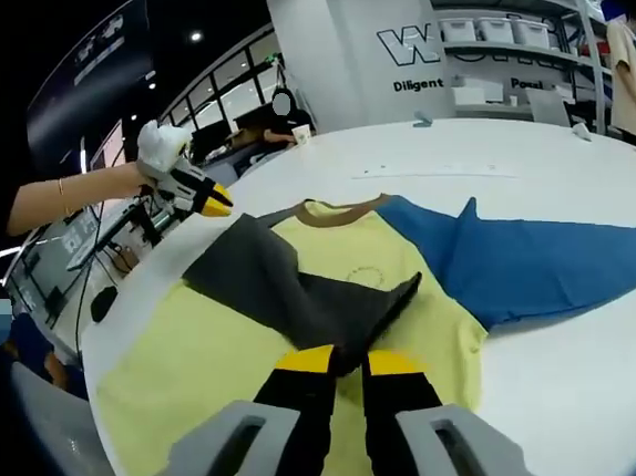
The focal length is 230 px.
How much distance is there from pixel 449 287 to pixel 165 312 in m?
0.325

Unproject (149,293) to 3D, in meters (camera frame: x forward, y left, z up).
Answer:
(0.319, 0.294, -0.093)

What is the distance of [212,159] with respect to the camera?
2.209 m

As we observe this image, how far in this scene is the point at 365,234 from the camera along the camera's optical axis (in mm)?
247

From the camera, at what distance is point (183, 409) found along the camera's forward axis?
132mm

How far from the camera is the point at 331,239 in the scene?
0.260 m

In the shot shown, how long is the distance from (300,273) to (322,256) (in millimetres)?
32

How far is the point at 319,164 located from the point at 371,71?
87.68 inches

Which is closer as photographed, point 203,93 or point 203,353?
point 203,353

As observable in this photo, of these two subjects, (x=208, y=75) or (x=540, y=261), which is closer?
(x=540, y=261)

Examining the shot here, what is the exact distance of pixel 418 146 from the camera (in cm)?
48.6

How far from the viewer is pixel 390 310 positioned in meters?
0.145

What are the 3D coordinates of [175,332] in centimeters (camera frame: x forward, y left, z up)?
(21.5, 16.4, -10.5)

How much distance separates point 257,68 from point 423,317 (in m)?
4.040

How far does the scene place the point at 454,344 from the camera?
0.119 metres

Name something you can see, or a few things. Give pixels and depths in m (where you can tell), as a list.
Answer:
- brown collar (335, 209): 0.310 m
- white table (595, 385)
- blue sleeve (527, 264): 0.140 m
- dark grey sleeve (275, 286): 0.213 m

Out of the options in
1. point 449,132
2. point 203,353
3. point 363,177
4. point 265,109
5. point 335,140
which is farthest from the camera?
point 265,109

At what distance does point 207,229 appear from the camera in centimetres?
45.3
